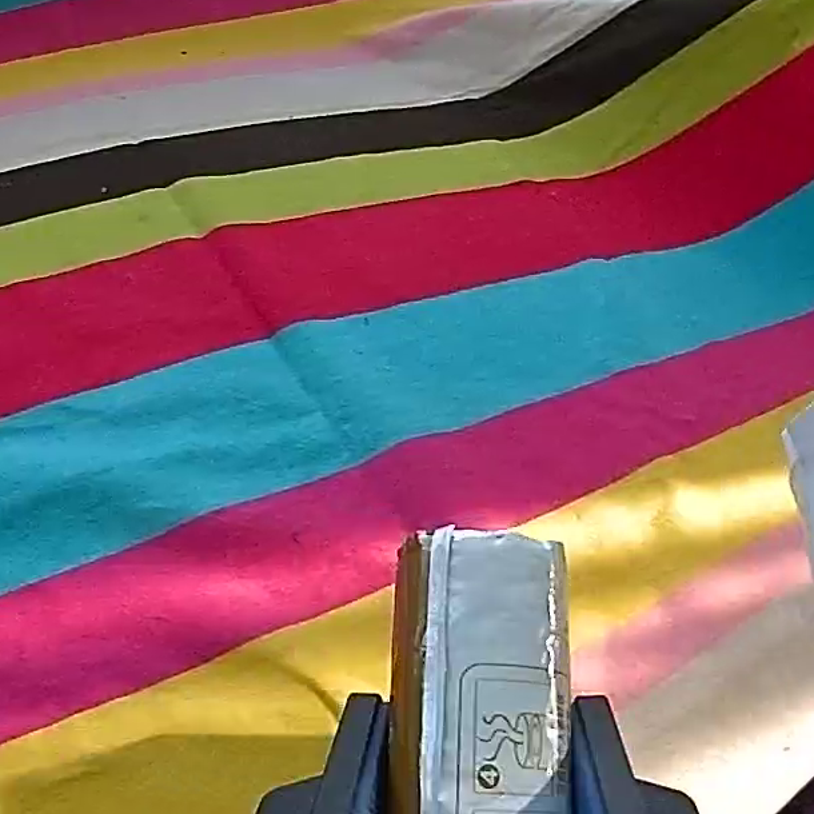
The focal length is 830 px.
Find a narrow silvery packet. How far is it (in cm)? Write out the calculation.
Location: (487, 689)
Endpoints: (391, 692), (569, 694)
Apparent size = √((569 - 391)² + (694 - 692)²) = 178 px
True size ≈ 2.4 cm
Depth = focal length · true size / apparent size = 830 · 2.4 / 178 = 11.2 cm
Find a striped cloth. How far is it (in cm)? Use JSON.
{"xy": [87, 328], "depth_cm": 26.6}
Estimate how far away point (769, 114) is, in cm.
41.3
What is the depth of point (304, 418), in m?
0.268
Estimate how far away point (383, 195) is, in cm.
35.9
